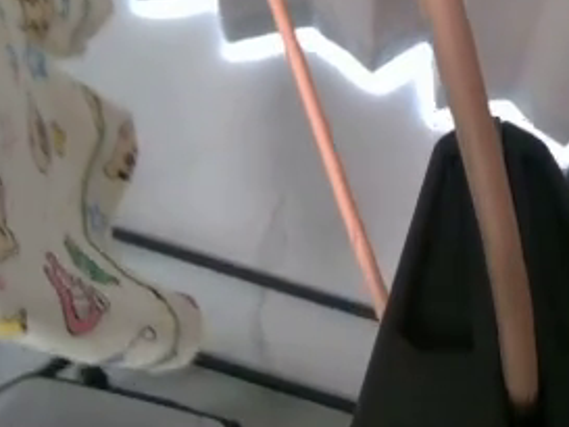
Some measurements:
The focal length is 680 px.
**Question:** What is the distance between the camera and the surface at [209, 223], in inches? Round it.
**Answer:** roughly 47 in

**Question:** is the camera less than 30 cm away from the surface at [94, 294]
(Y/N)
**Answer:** N

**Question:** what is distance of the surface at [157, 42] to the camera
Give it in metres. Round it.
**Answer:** roughly 1.28 m

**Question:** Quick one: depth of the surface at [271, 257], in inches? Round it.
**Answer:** roughly 46 in

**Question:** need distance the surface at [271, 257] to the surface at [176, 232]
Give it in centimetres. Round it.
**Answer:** roughly 17 cm

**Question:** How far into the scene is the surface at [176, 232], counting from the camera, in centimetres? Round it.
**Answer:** roughly 120 cm

